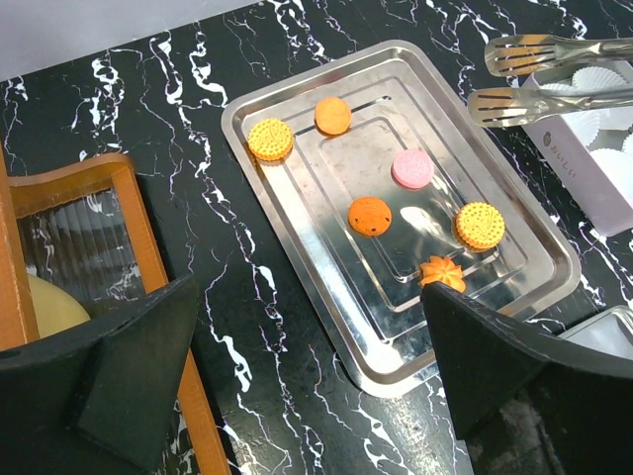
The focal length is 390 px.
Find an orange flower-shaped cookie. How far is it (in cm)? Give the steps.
Pixel: (440, 269)
Edges: (422, 270), (462, 275)
Apparent size = √((462 - 422)² + (275 - 270)²) = 40 px
Physical size ≈ 3.9 cm
Depth = focal length × physical size / apparent size = 390 × 3.9 / 40 = 38.0 cm
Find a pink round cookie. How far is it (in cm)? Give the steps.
Pixel: (411, 168)
Edges: (392, 169), (434, 169)
Apparent size = 434 - 392 = 42 px
Physical size ≈ 4.7 cm
Depth = focal length × physical size / apparent size = 390 × 4.7 / 42 = 43.6 cm
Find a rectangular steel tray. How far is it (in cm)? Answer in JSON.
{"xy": [359, 281], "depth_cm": 37.5}
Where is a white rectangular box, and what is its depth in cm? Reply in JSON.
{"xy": [600, 200], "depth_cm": 38.6}
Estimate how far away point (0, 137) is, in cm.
41.4
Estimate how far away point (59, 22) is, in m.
0.413
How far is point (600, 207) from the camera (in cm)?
38.9
